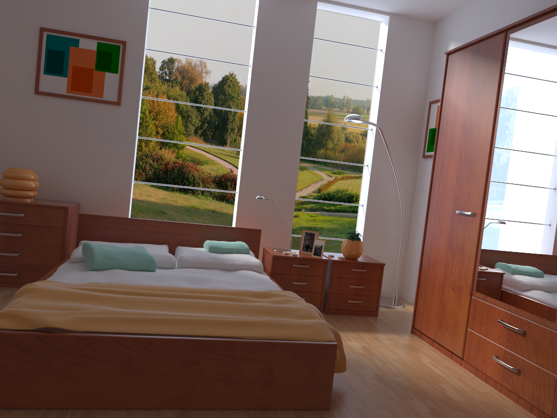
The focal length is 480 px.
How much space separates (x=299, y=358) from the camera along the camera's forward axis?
2.06 metres

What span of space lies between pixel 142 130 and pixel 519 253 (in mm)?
4662

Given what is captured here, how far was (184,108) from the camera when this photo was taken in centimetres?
605

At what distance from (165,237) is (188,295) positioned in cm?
146

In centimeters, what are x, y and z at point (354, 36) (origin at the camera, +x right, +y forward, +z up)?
(98, 619, 221)

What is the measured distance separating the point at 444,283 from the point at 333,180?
331 centimetres

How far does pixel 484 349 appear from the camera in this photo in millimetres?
2687

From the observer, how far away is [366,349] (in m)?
2.99

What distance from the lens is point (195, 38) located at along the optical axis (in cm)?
602

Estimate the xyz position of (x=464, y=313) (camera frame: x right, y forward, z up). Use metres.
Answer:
(1.11, 2.88, -0.63)

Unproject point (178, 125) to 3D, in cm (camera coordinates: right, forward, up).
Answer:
(-126, 605, 105)

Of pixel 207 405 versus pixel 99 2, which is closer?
pixel 207 405

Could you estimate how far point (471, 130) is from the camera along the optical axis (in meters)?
2.99

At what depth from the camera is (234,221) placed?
4293mm

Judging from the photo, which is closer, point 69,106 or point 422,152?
point 69,106

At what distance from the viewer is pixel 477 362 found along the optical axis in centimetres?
274

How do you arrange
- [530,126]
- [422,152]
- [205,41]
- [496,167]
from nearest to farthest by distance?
[530,126] < [496,167] < [422,152] < [205,41]

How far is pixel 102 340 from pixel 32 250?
1.95 m

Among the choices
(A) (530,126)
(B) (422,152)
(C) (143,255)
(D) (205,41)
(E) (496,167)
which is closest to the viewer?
(A) (530,126)

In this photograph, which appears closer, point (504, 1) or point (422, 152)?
point (504, 1)

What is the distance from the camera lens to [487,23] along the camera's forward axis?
3.70 metres

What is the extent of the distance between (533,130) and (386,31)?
230cm

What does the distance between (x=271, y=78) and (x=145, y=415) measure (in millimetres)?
3023
